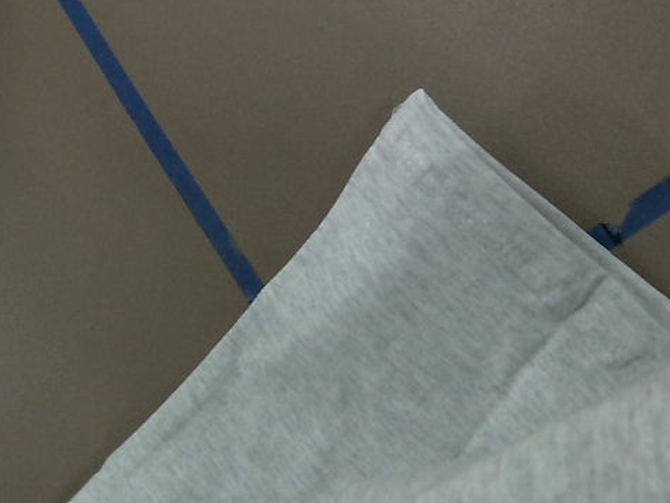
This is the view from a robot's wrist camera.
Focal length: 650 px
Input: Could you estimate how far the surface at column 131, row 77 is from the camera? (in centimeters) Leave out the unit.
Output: 30.1
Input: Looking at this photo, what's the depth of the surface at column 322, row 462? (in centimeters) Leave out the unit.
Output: 25.7
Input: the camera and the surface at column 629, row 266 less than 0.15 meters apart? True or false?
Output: False.
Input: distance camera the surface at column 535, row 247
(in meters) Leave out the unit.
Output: 0.232
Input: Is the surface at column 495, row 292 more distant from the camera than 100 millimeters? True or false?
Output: True.
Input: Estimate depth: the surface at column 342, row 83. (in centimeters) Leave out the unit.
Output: 26.9
